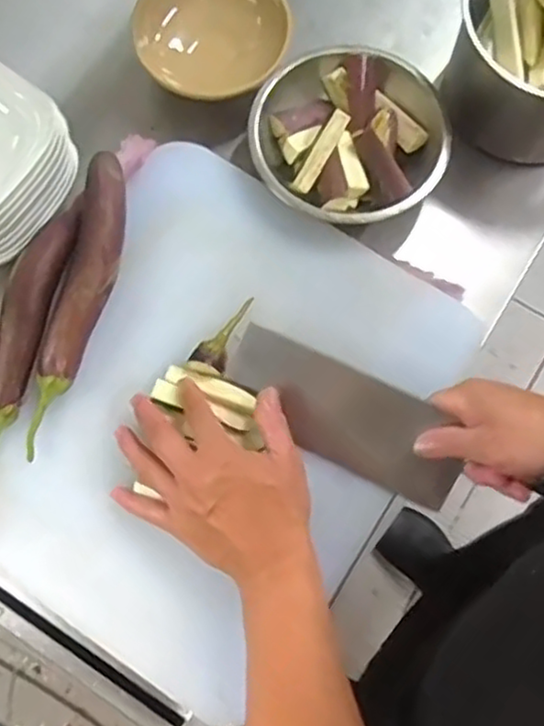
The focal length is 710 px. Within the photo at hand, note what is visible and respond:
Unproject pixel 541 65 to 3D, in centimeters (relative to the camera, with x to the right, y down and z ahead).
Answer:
(24.5, -27.0, 64.6)

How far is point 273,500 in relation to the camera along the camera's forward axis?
0.50 metres

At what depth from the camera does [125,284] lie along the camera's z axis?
62.3cm

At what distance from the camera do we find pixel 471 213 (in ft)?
2.20

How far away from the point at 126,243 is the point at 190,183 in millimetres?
78

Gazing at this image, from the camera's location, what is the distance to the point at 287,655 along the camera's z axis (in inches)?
17.23

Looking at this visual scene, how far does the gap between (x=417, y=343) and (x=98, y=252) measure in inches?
11.09

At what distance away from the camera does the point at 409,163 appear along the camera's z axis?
0.65m

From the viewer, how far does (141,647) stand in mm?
540

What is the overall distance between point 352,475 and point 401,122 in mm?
324

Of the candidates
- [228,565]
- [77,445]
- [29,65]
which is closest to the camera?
[228,565]

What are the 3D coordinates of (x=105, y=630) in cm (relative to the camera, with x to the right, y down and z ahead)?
(-12.8, 20.5, 54.1)

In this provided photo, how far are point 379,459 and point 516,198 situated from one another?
0.30 meters

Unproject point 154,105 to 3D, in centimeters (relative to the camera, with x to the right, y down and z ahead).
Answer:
(-11.5, -25.3, 69.2)

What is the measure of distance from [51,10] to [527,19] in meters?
0.45

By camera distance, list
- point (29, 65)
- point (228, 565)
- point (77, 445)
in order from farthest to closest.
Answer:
1. point (29, 65)
2. point (77, 445)
3. point (228, 565)

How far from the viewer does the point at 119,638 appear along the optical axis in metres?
0.54

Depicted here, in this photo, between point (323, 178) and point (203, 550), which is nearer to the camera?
point (203, 550)

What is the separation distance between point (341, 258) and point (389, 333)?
7.6cm

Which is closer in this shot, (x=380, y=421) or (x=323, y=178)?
(x=380, y=421)

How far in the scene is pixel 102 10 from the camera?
2.270ft

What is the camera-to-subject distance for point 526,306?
1489mm

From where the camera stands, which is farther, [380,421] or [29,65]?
[29,65]
